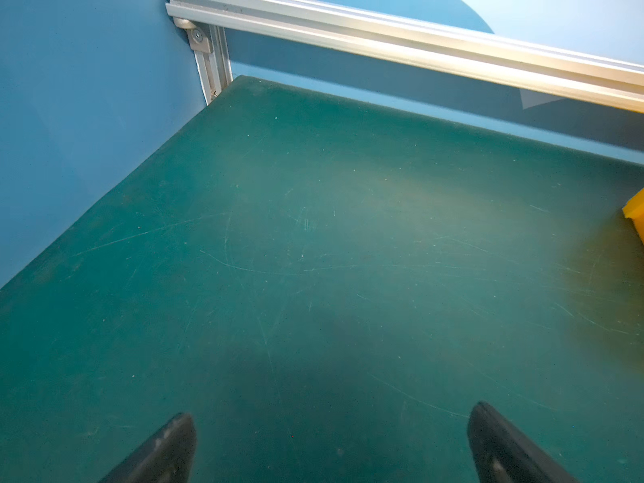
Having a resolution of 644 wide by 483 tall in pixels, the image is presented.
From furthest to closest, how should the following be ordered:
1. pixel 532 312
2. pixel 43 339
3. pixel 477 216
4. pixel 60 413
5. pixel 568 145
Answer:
pixel 568 145
pixel 477 216
pixel 532 312
pixel 43 339
pixel 60 413

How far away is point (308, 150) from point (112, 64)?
0.192 m

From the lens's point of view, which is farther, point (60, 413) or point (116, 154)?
point (116, 154)

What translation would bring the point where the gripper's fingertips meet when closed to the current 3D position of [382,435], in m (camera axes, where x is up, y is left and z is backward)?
(-0.042, -0.032, -0.050)

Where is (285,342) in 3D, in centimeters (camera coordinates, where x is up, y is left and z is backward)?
(-6.0, 2.3, -16.8)

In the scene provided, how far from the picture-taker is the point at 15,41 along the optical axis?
0.198 meters

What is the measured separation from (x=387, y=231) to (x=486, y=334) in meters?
0.103

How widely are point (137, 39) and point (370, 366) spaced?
35.9 centimetres

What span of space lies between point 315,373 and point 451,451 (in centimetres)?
8.3

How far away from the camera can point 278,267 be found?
0.667 feet

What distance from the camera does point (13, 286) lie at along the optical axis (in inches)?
7.09

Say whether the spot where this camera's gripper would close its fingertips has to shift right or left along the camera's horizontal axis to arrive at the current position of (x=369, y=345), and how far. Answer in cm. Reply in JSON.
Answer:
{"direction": "right", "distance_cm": 3.0}

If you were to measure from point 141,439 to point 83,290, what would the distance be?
104 millimetres

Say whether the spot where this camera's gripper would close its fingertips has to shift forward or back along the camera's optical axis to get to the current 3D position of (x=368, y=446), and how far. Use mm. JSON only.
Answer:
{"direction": "forward", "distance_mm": 47}

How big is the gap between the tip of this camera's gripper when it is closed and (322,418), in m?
0.064

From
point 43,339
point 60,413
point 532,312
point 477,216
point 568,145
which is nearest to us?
point 60,413

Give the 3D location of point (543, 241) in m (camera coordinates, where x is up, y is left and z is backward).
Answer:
(-0.001, -0.201, -0.242)

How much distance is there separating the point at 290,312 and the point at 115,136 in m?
0.244

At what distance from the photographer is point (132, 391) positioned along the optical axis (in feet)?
0.480

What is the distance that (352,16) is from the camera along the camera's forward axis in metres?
0.291

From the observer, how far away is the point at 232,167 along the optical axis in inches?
10.71

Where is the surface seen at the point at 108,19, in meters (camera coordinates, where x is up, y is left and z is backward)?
(0.183, 0.190, -0.257)

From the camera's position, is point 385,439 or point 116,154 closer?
point 385,439

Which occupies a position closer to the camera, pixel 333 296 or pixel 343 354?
pixel 343 354

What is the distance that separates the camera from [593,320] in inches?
7.67

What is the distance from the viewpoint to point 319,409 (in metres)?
0.147

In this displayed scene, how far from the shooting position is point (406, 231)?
23.6cm
